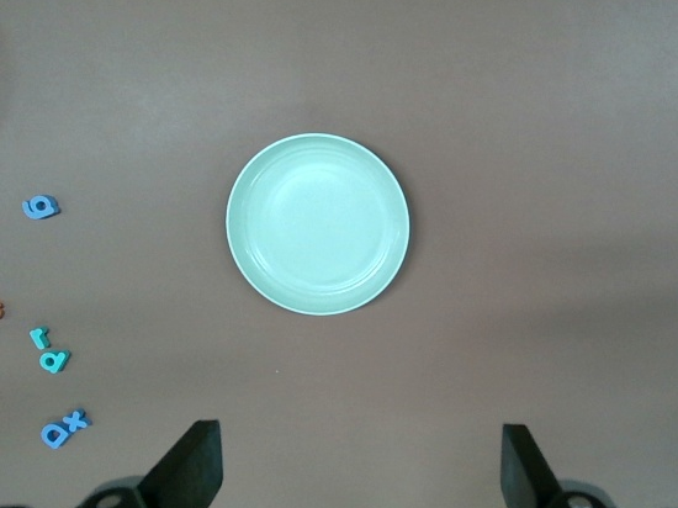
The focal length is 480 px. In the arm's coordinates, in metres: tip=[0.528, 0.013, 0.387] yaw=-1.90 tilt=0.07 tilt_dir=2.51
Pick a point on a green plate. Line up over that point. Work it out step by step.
Green plate: at (318, 222)
Where the gripper would land: (392, 252)
Error right in the image ~ -0.082 m
Error up in the image ~ 0.033 m
Image right, in the arm's axes = (cos(yaw), sin(yaw)) = (cos(-1.90), sin(-1.90)) = (-0.323, -0.946)
Image up, in the arm's axes = (-sin(yaw), cos(yaw)) = (0.946, -0.323)
Move = error right * image right + error up * image up = -0.082 * (-0.323, -0.946) + 0.033 * (0.946, -0.323) = (0.058, 0.067) m
Target = tip + move = (0.528, 0.013) + (0.058, 0.067) = (0.586, 0.080) m
Length of the move = sqrt(0.058**2 + 0.067**2) = 0.089 m
Lined up to begin with (within 0.02 m)? 0.089 >= 0.02, so no
